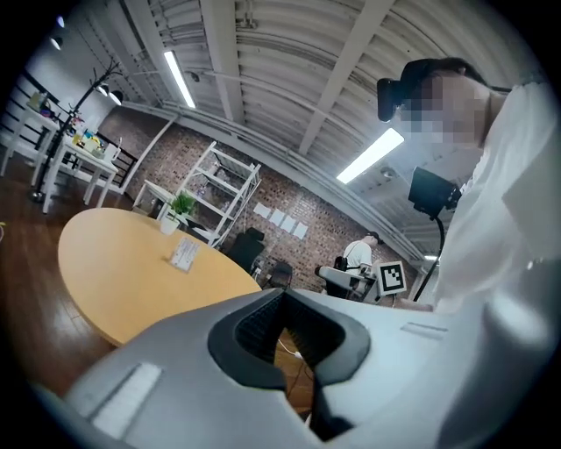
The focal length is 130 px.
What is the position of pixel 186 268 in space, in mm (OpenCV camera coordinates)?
(-416, 201, 478)

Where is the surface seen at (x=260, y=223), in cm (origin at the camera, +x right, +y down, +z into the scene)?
(-45.0, 1.6, 266.3)

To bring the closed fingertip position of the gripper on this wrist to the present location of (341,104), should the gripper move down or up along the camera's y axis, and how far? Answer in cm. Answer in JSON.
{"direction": "up", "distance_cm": 167.1}

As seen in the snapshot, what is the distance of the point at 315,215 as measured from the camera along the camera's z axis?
2869 millimetres

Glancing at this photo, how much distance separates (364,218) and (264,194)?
8.170 feet

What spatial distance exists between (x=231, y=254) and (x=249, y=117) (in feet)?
9.548

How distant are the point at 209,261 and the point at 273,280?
5.798ft

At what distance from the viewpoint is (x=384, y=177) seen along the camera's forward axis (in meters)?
2.084

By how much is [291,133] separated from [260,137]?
634 millimetres

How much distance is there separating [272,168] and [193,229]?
6.583 feet

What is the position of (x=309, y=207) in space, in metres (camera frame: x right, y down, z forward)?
(0.599, -0.333, 2.872)

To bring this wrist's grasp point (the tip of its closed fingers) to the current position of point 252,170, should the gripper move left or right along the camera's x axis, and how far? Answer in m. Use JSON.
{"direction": "left", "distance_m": 0.508}

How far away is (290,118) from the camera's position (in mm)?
2048

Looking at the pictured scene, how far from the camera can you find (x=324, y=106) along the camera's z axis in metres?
1.363

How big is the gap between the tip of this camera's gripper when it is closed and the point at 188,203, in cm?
91.3

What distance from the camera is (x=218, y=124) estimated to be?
2365 mm

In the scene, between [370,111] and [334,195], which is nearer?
[370,111]

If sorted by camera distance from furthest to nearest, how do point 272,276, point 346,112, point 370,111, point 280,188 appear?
point 280,188 > point 272,276 > point 346,112 > point 370,111

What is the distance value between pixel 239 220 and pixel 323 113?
228.2cm

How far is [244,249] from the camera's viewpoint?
84.08 inches

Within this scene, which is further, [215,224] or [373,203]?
[373,203]

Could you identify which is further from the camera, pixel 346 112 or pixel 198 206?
pixel 198 206

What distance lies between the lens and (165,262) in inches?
16.79

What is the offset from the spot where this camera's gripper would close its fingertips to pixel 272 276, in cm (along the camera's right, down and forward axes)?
(-20.4, 94.7, 220.5)

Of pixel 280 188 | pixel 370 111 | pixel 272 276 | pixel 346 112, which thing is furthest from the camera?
pixel 280 188

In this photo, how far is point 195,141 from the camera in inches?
102.98

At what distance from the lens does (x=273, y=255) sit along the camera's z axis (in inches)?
103.72
